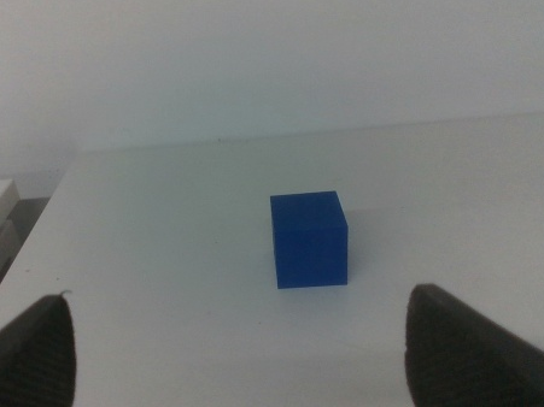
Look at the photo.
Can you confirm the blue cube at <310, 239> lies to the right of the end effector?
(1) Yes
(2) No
(1)
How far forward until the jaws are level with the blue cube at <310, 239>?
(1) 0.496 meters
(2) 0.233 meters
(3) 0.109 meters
(2)
